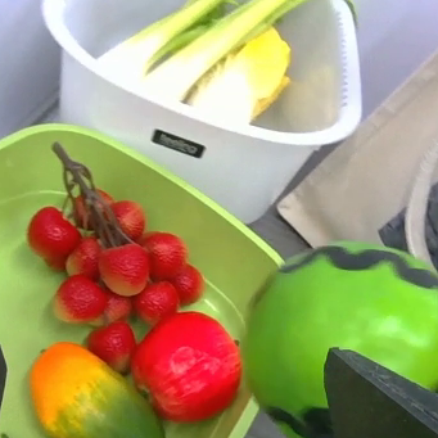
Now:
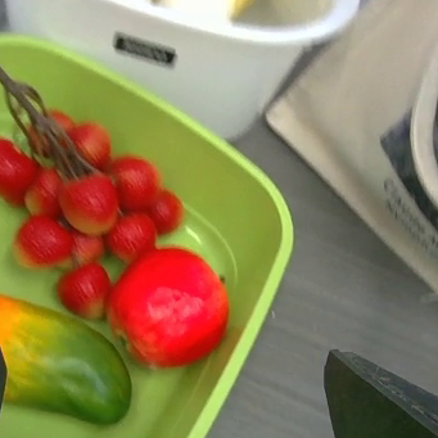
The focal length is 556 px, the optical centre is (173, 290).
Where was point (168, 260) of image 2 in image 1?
[190, 322]
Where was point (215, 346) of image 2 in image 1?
[227, 404]
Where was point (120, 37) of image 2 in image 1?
[157, 132]
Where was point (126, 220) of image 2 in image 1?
[154, 287]
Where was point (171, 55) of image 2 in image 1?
[200, 149]
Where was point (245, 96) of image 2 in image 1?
[261, 188]
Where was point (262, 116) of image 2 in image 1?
[274, 206]
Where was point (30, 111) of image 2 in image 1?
[81, 186]
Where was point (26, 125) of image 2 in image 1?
[76, 198]
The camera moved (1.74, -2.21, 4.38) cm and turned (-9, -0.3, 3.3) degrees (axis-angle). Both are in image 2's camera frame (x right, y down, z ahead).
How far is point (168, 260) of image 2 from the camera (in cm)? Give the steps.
Same point in image 1: (190, 322)
Lens distortion: small
With the camera's turn undone = (190, 322) rotated by (9, 0.3, -3.3) degrees = (192, 233)
Shift in y = 233 - 260 = -27 px
Pixels from centre = 233 - 290 = -57 px
Depth = (focal length * move down - pixels from centre * move ahead) / shift = (556 * (-2.21) - (-57) * 4.38) / (-27) = (-1228.76 - (-249.66)) / (-27) = -979.1 / (-27) = 36.3 cm
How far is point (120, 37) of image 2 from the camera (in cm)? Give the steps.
Same point in image 1: (157, 132)
Lens distortion: small
With the camera's turn undone = (157, 132) rotated by (9, 0.3, -3.3) degrees = (147, 34)
Shift in x = 147 - 120 = 27 px
Pixels from centre = 147 - 173 = -26 px
Depth = (focal length * move right - pixels from centre * move ahead) / shift = (556 * 1.74 - (-26) * 4.38) / 27 = (967.44 - (-113.88)) / 27 = 1081.32 / 27 = 40.0 cm
